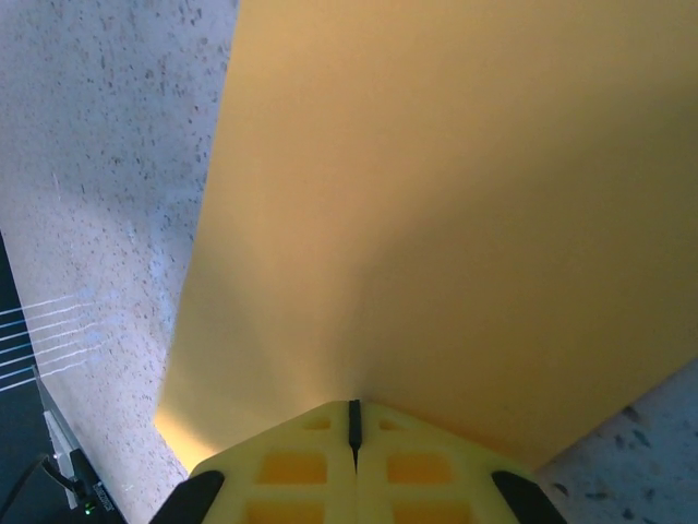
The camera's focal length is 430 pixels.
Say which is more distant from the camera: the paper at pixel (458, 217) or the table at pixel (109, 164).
The more distant is the table.
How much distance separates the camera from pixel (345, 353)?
Maybe 10.5 cm.
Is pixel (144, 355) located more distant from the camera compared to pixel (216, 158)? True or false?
True
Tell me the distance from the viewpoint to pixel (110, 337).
Its depth is about 26.4 cm.
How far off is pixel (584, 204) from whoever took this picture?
The camera is 6.1 cm from pixel (584, 204).
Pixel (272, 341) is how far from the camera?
12.7 cm or so.
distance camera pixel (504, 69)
6.3 cm.
